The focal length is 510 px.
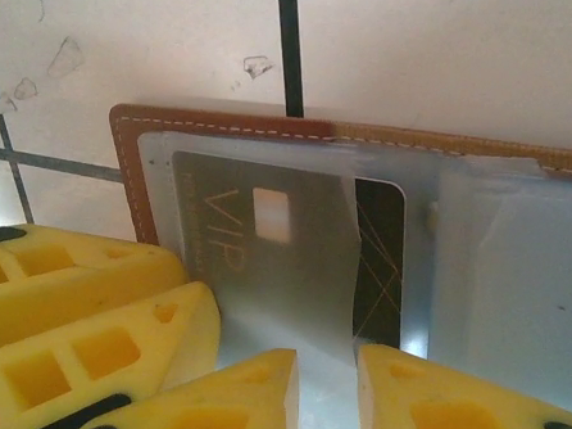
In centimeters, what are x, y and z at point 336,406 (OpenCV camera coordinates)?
(1.2, 4.3, 11.5)

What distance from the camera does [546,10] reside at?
0.071m

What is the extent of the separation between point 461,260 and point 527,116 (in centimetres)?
2.6

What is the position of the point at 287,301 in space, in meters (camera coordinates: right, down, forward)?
(0.001, 0.018, 0.109)

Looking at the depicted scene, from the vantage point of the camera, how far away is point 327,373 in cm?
11.2

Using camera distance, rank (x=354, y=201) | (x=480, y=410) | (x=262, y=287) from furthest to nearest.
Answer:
(x=262, y=287)
(x=354, y=201)
(x=480, y=410)

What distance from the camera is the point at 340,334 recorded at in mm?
105

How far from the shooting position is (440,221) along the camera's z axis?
8.3cm

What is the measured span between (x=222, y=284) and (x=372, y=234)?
0.043 m

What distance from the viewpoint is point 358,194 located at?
9.0cm

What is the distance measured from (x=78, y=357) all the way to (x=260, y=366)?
33mm

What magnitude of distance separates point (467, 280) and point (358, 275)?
0.021m

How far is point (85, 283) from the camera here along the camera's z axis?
0.110 m

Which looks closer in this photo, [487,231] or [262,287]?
[487,231]

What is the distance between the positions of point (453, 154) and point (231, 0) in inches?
2.03

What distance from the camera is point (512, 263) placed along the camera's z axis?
80 mm

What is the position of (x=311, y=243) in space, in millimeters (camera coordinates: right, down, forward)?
(5, 6, 100)

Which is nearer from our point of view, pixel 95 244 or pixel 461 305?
pixel 461 305

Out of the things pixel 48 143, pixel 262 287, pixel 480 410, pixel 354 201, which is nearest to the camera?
pixel 480 410

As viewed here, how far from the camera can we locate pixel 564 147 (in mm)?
77

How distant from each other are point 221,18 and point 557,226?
72 mm

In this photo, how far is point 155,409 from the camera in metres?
0.071
